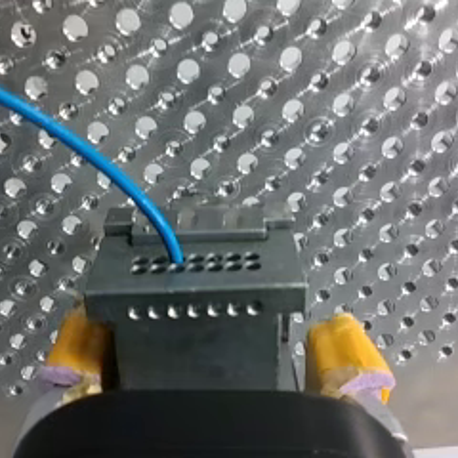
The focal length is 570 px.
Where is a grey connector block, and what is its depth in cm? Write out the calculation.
Location: (195, 313)
Opposite edges: (86, 297), (304, 297)
Span in the image = 304 - 86 = 218 px
Physical span: about 4.1 cm
Distance from the camera = focal length * physical span / span in the image = 570 * 4.1 / 218 = 10.7 cm
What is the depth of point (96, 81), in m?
0.23
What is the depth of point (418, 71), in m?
0.23
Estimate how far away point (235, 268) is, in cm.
11.1
